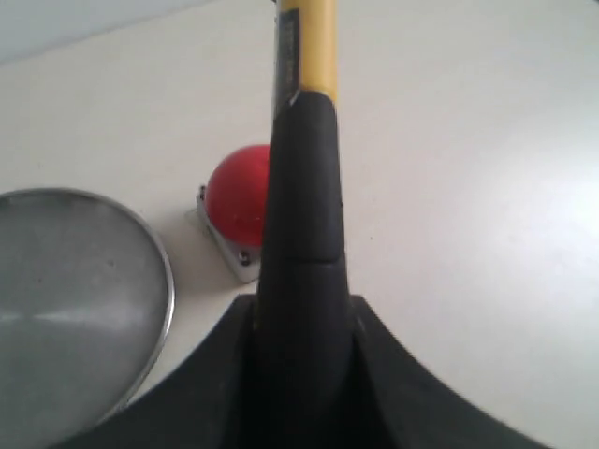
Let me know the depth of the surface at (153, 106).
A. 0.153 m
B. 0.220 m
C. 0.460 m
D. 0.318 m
C
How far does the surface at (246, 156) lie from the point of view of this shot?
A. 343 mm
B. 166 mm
A
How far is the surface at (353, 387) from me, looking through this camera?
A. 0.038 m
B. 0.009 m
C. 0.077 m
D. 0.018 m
C
